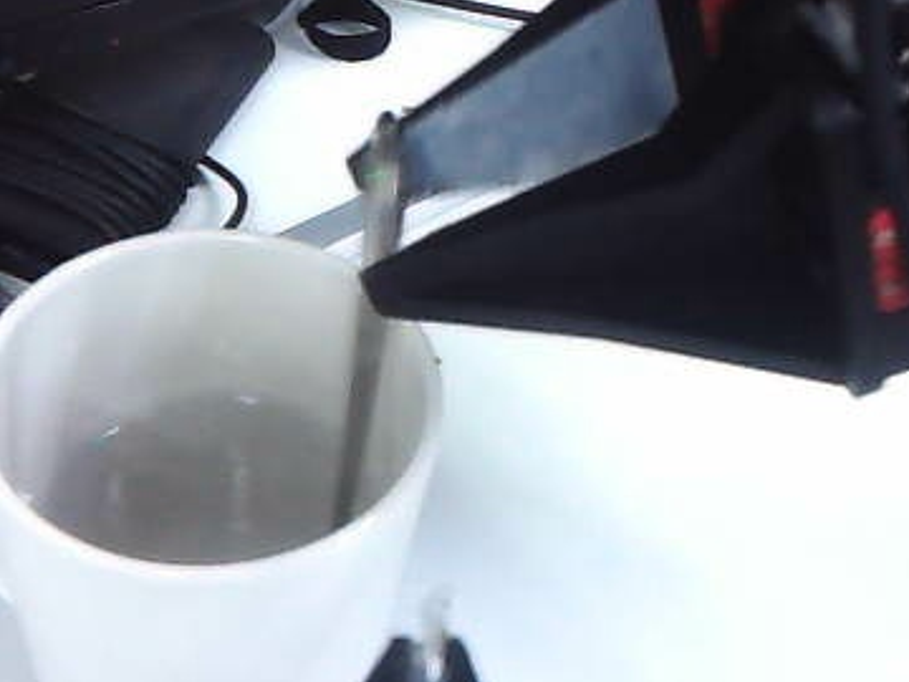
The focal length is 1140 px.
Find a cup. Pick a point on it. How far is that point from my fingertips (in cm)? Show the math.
Where the fingertips would meet: at (431, 677), depth ≈ 9.5 cm
Cup: at (205, 625), depth ≈ 19.0 cm
Forward = object depth - fingertip depth = 19.0 - 9.5 = 9.5 cm
Right of the fingertips ≈ -4.7 cm
Down from the fingertips ≈ 2.9 cm
Distance = √(forward² + right² + down²) = √(9.5² + (-4.7)² + 2.9²) = 11.0 cm
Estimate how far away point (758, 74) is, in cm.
17.4
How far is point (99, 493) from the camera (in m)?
0.25
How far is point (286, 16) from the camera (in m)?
0.50
